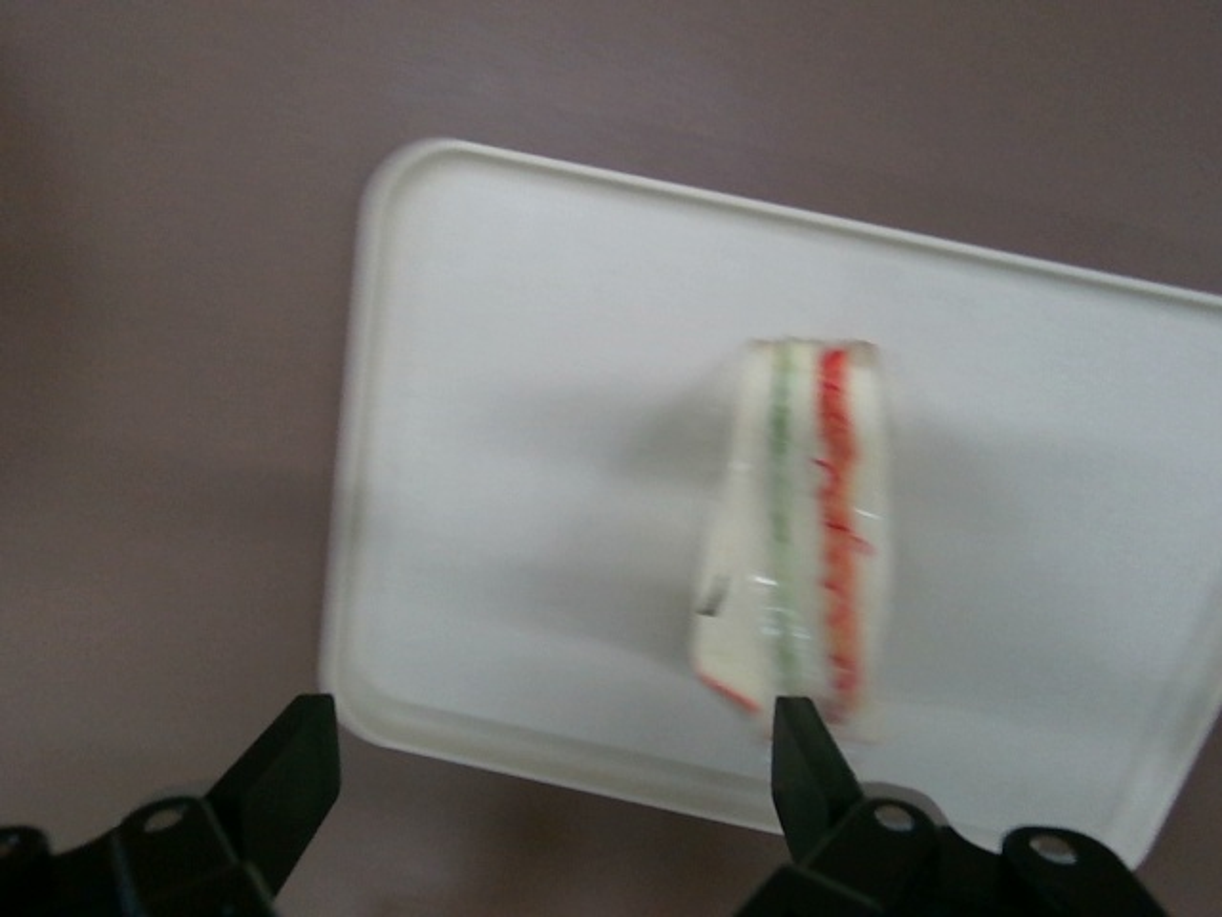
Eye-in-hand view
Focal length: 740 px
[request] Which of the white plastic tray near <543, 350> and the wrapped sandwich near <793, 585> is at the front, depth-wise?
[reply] the wrapped sandwich
